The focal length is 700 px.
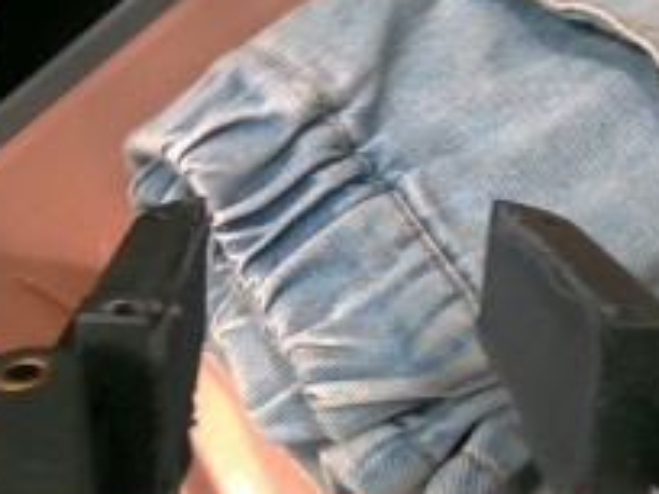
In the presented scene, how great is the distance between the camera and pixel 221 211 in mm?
183

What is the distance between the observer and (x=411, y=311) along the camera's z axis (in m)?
0.158

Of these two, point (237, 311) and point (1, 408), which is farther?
point (237, 311)

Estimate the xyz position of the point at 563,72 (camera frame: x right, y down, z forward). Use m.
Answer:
(0.060, -0.045, 0.183)

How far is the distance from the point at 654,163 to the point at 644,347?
10.0 centimetres

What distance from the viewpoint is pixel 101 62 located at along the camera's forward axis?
0.753 ft

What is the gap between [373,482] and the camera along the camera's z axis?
152 mm

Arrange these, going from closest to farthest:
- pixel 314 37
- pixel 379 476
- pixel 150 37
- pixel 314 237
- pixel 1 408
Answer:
pixel 1 408
pixel 379 476
pixel 314 237
pixel 314 37
pixel 150 37

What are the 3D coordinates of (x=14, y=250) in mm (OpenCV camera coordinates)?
(-115, 1, 248)

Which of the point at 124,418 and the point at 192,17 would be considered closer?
the point at 124,418

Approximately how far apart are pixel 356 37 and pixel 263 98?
34mm

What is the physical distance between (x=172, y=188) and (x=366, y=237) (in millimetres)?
65

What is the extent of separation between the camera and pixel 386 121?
193mm

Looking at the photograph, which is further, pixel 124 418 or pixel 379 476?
pixel 379 476

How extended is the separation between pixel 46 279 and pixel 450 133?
163 millimetres

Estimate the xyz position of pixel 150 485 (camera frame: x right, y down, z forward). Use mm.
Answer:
(-19, 25, 74)

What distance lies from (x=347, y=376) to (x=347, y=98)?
7.7 cm

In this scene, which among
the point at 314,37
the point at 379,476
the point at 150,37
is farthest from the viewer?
the point at 150,37

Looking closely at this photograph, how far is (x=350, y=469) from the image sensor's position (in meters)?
0.155

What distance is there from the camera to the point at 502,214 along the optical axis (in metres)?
0.101

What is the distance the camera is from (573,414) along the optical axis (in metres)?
0.080

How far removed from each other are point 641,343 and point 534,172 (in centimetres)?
10.2

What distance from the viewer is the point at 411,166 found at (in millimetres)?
181
